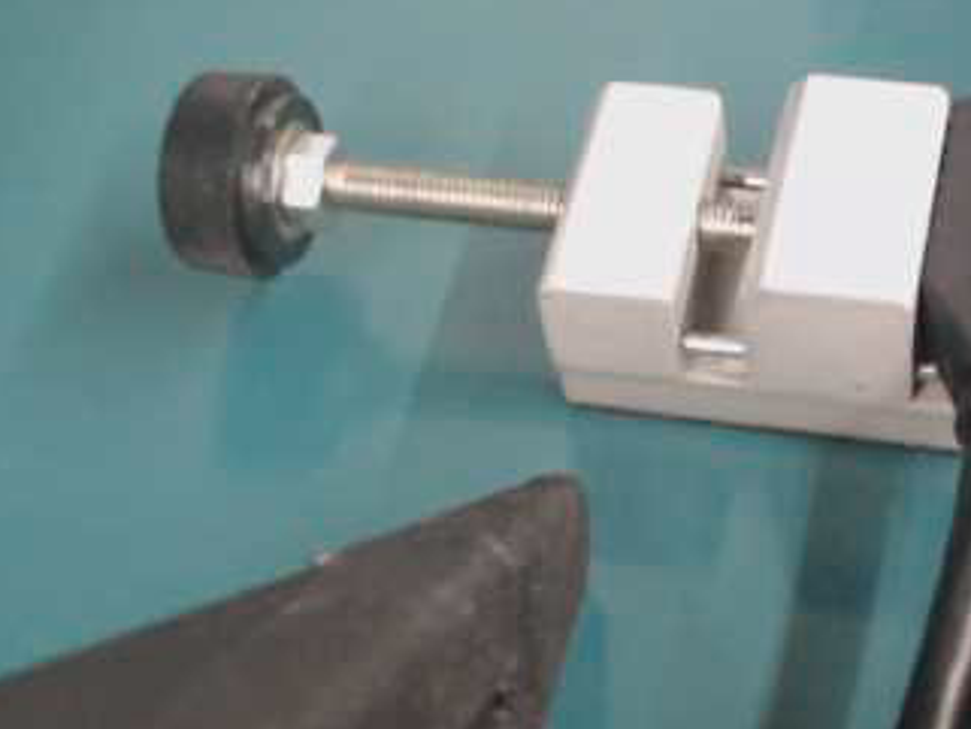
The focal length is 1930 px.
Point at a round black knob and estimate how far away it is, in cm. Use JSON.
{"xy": [234, 119], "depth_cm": 17.1}
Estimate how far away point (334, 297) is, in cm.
19.3
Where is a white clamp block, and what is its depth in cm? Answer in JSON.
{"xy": [615, 282], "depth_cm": 16.7}
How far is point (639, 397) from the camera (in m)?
0.178
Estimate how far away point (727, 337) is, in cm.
17.5
